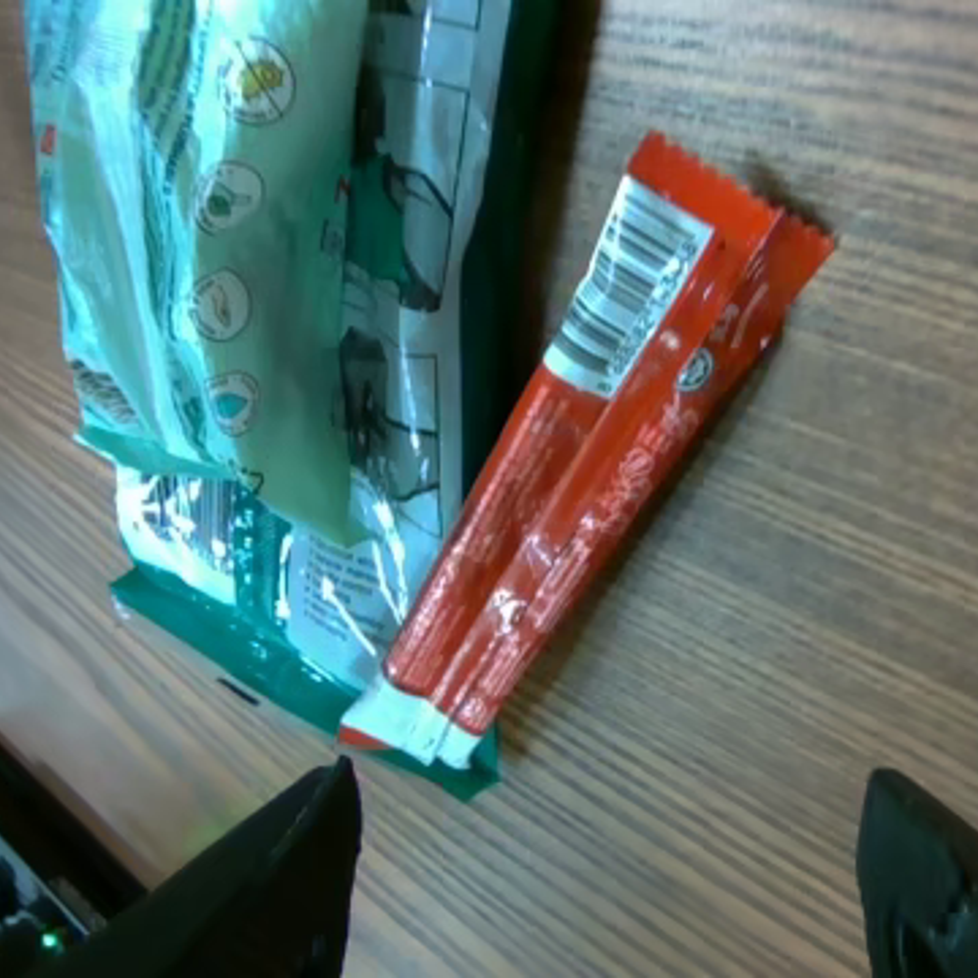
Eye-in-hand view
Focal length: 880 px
finger alignment to the packet at pixel column 704, row 259 (centimeters; use signs: + is right and down): (1, -5)
the packet at pixel column 704, row 259 depth value (centimeters): 13
